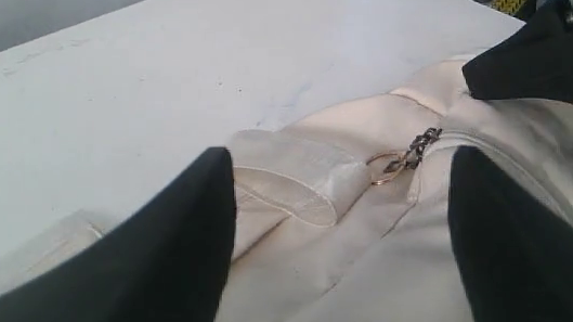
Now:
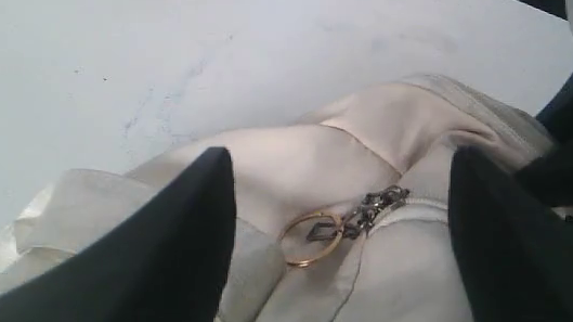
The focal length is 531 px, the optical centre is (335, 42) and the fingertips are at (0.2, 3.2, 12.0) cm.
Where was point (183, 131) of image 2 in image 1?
[298, 118]
